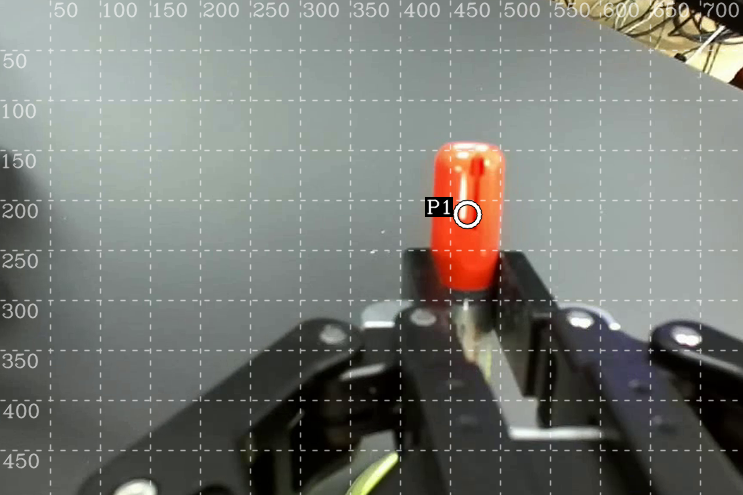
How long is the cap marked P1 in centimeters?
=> 3.8 cm
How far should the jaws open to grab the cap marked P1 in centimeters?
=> 1.7 cm
